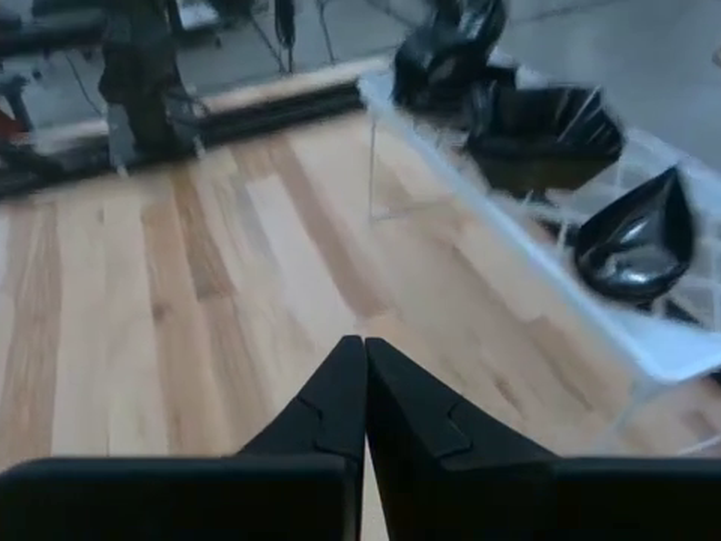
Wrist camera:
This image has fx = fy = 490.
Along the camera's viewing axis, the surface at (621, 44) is 322cm out.
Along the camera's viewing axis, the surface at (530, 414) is 36cm out.
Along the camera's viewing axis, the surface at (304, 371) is 39cm out.
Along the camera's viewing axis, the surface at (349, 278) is 46cm out.
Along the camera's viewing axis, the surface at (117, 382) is 38cm out.
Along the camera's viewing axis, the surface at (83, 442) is 34cm out.
